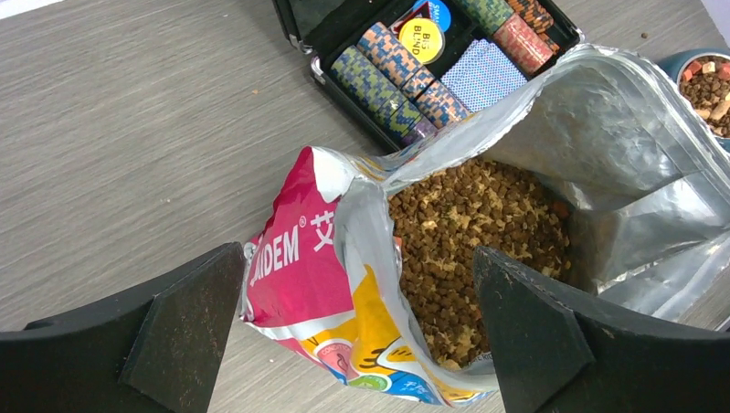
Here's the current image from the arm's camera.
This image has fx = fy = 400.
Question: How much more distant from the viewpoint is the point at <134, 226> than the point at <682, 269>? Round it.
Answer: ~18 cm

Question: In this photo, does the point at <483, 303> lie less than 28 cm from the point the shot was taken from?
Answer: Yep

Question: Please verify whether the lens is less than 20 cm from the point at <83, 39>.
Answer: Nope

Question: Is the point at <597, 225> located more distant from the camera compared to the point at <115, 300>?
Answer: Yep

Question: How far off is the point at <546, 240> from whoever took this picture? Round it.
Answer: ~31 cm

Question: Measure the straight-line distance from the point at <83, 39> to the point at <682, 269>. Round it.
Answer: ~52 cm

